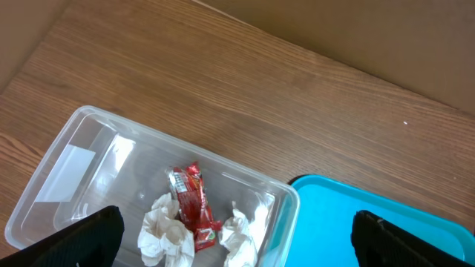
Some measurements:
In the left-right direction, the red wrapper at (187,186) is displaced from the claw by 7.6cm to the left.
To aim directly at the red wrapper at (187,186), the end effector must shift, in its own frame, down.
